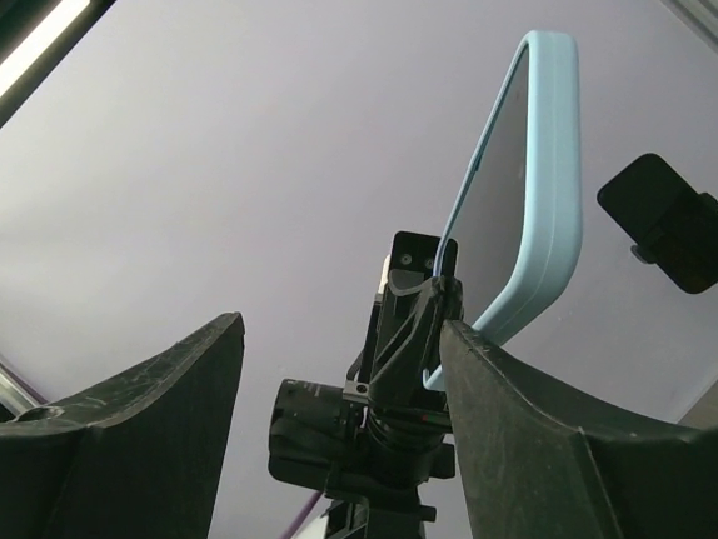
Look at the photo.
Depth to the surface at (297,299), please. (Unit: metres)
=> 0.69m
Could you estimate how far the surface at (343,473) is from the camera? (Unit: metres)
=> 0.34m
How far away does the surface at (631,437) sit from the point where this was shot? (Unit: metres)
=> 0.06m
